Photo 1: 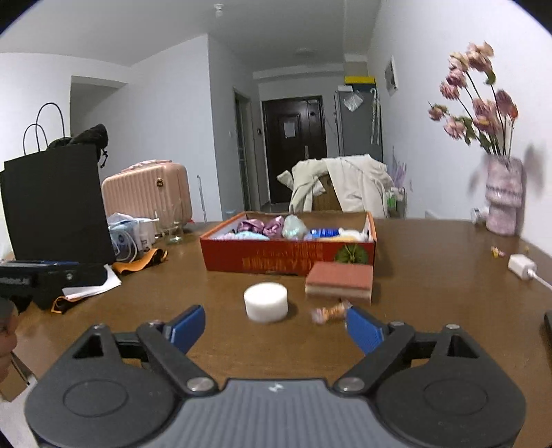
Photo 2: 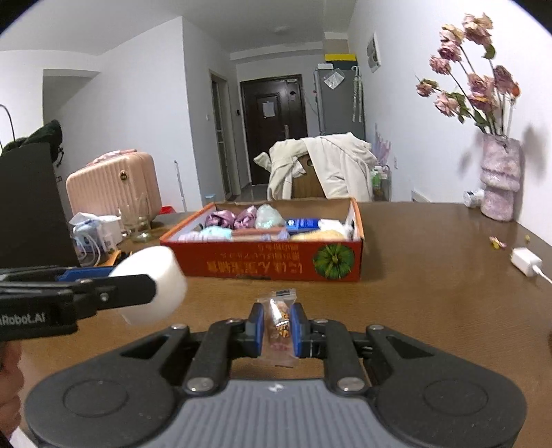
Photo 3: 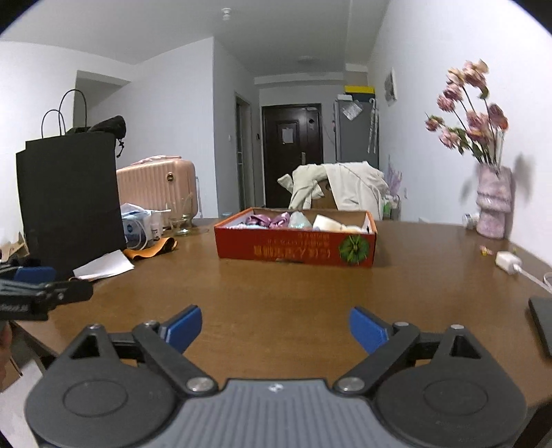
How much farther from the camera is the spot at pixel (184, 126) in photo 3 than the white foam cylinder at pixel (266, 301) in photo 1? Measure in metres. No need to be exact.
2.44
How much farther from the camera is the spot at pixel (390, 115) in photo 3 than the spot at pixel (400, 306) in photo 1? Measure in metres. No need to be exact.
1.82
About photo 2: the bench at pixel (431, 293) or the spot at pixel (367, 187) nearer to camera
bench at pixel (431, 293)
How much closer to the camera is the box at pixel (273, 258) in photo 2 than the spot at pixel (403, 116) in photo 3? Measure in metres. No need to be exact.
1.39
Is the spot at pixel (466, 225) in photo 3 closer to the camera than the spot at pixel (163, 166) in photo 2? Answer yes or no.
Yes
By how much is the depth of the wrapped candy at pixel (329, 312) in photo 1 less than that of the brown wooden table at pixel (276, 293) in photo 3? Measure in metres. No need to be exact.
0.07
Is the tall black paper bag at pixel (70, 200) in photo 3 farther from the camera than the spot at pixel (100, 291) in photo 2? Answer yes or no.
Yes
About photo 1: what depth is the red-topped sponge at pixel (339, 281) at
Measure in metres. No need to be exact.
0.36
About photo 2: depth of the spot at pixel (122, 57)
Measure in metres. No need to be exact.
2.14
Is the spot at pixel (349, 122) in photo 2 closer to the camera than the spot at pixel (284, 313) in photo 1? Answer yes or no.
No
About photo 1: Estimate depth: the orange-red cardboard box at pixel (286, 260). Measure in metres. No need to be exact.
0.45
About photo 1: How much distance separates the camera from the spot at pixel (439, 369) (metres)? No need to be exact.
0.06
